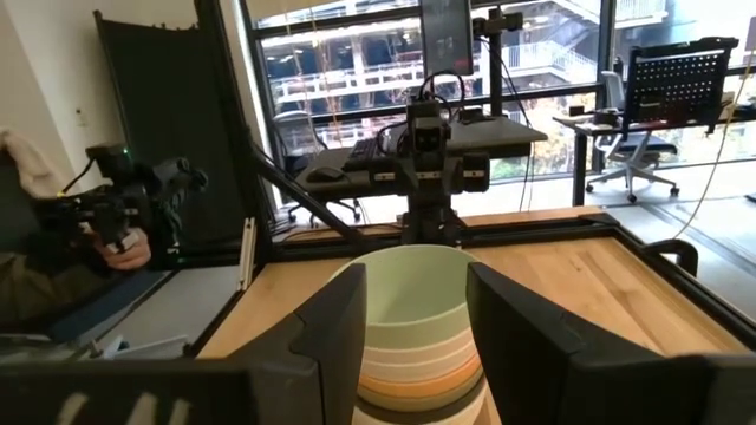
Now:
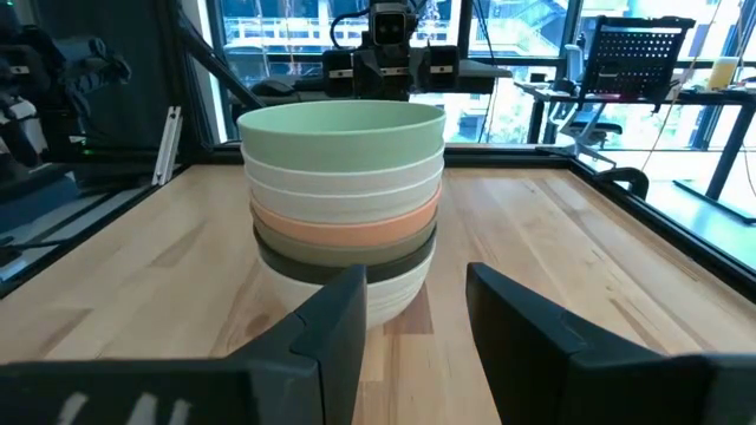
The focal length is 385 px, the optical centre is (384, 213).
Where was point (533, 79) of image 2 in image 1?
[572, 112]
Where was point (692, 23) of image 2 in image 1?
[736, 42]
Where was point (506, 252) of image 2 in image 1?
hidden
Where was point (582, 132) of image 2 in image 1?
[633, 156]
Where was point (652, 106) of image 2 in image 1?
[705, 127]
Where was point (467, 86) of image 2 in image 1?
[503, 152]
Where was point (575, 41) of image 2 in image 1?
[612, 65]
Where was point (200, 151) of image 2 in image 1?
[272, 253]
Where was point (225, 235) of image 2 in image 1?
hidden
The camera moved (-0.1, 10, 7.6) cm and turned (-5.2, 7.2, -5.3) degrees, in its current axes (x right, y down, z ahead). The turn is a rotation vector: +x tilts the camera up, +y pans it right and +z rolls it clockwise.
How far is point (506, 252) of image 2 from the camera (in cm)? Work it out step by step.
Same point in image 1: hidden, so can't triangulate
Depth ≈ 46.0 cm
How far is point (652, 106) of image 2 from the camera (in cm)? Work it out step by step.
Same point in image 1: (705, 127)
Lens distortion: small
Without the rotation = (705, 127) rotated by (5.2, -7.2, 5.3) degrees = (643, 125)
Shift in y = 125 - 106 = 19 px
Pixels from centre = 125 - 213 = -88 px
Depth = (focal length · move down - pixels from centre · move ahead) / shift = (385 · 10 - (-88) · 7.6) / 19 = (3850 - (-668.8)) / 19 = 4518.8 / 19 = 237.8 cm
